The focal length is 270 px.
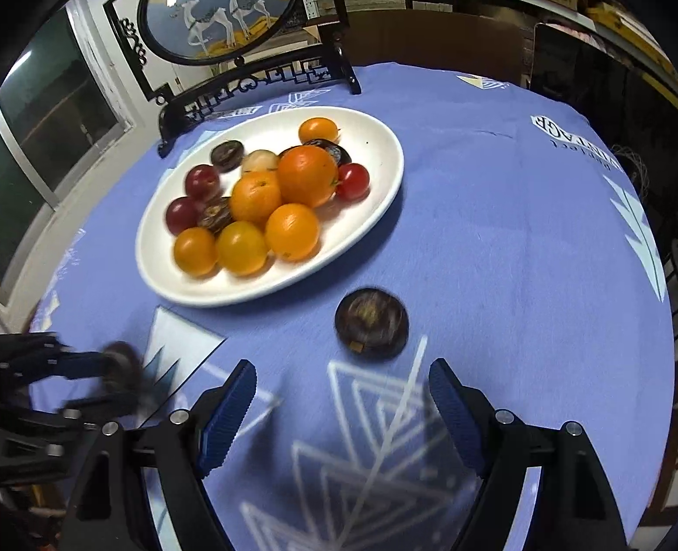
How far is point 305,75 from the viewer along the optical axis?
1.282 ft

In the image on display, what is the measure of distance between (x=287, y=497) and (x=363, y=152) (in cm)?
27.3

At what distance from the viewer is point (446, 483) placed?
0.321 feet

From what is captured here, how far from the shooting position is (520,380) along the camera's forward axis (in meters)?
0.117

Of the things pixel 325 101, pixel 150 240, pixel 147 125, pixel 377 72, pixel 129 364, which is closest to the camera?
pixel 129 364

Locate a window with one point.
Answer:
[46,126]

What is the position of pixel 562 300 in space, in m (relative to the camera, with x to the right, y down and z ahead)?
(0.149, 0.014, 0.133)

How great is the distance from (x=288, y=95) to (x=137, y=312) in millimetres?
444

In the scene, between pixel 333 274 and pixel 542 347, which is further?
pixel 333 274

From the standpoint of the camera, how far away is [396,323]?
13.3 cm

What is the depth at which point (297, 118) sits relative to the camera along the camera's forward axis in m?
0.273

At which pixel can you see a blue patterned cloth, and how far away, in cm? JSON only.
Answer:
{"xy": [516, 234], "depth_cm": 16.6}

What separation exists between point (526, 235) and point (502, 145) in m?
0.131

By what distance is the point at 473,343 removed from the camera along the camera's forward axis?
136mm

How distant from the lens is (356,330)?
0.136m

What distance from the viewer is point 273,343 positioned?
16.1cm

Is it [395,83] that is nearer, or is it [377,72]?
[395,83]

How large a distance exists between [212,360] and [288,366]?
2.27 inches

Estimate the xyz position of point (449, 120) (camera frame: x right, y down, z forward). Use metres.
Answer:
(0.133, -0.192, 0.268)
